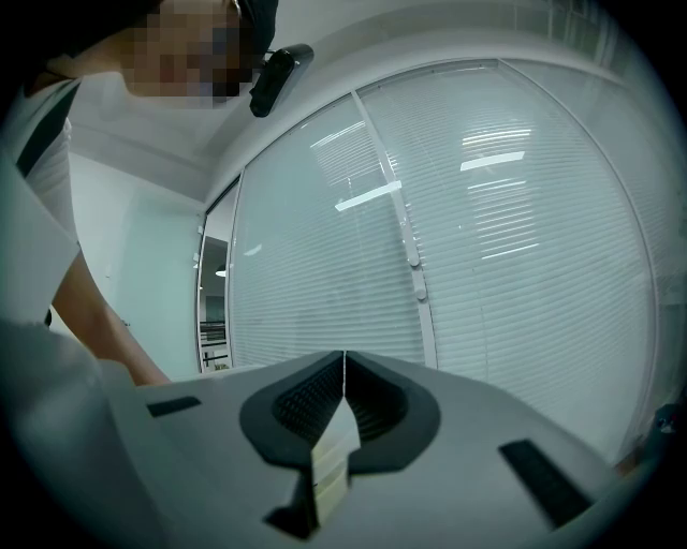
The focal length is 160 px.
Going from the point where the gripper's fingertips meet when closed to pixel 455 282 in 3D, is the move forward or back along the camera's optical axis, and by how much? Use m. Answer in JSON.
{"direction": "forward", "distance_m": 0.305}

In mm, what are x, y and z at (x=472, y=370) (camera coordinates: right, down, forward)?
(362, 282, 349)

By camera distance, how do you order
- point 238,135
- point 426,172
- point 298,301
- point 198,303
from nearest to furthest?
point 426,172 < point 298,301 < point 198,303 < point 238,135

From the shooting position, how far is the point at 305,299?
2.043 ft

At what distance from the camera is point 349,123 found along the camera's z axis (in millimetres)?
661

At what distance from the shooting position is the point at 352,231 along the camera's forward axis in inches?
22.70

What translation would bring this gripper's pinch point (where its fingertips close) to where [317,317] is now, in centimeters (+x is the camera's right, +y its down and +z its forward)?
(-10.0, 12.2, 48.5)

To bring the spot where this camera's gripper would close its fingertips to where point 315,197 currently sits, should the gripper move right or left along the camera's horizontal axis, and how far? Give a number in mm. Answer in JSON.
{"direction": "left", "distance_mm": 128}

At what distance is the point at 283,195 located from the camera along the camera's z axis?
0.766m

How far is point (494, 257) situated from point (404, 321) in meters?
0.325

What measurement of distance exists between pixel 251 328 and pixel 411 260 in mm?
801

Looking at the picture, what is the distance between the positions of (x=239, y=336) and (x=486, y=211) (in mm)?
1222

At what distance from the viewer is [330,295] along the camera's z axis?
581 mm

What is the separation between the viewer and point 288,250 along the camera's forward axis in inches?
27.40

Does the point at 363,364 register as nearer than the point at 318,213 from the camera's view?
Yes

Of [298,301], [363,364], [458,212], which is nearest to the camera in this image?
[363,364]

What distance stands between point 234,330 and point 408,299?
0.940 m

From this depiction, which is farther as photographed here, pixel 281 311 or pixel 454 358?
pixel 281 311

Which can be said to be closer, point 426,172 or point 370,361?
point 370,361

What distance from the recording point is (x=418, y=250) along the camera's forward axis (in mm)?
464

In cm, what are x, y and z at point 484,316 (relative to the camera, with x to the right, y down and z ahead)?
(38.6, 12.7, 36.2)

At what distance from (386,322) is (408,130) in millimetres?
763

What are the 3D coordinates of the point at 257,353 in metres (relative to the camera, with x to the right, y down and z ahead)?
(-0.443, 0.411, 0.704)

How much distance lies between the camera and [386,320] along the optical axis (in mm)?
486

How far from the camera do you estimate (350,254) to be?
0.569 meters

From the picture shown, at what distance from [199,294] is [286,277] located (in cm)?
114.1

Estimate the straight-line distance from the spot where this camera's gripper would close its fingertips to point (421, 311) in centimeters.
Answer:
38.1
